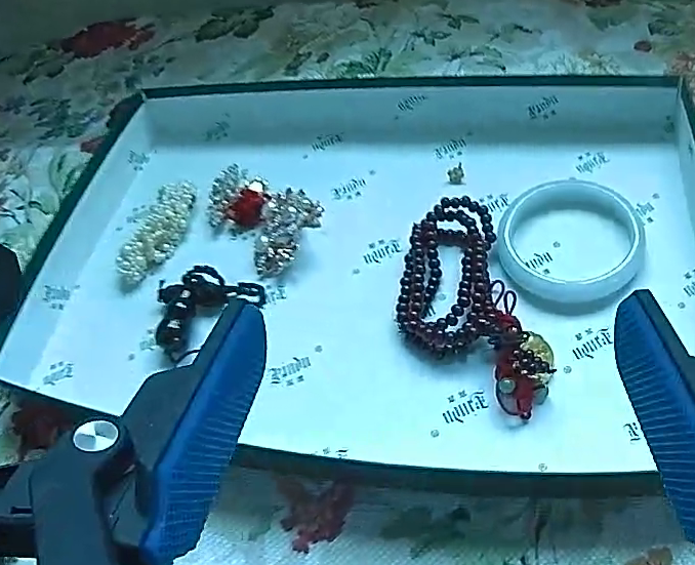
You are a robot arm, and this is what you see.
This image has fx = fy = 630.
Checking pixel 357,270 against pixel 200,190, the farther from the camera turns out to be pixel 200,190.
By my estimate, pixel 473,308 is 265 mm from the camera.
The camera is separated from pixel 314,256 by 313 mm.
The actual distance between pixel 314,256 and pixel 269,461 is close to 114 mm.
